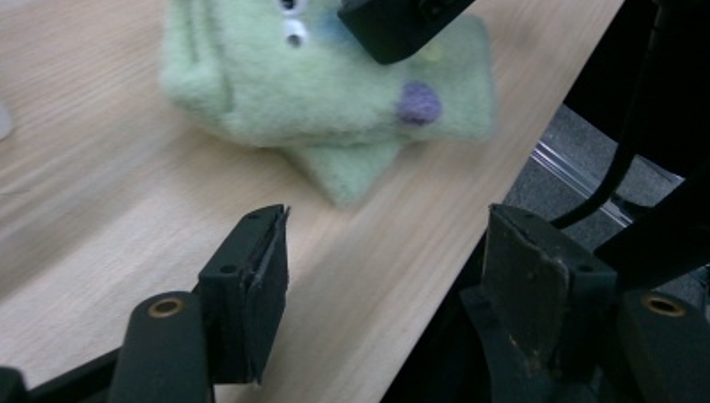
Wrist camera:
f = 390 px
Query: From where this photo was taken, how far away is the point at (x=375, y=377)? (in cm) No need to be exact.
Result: 12 cm.
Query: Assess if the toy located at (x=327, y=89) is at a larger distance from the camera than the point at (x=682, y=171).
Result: No.
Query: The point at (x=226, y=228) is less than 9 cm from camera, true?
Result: No.
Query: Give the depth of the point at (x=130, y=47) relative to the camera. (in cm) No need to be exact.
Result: 15 cm.
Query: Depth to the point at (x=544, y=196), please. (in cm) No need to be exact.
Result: 108 cm.
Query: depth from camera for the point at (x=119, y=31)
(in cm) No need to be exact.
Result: 15 cm.
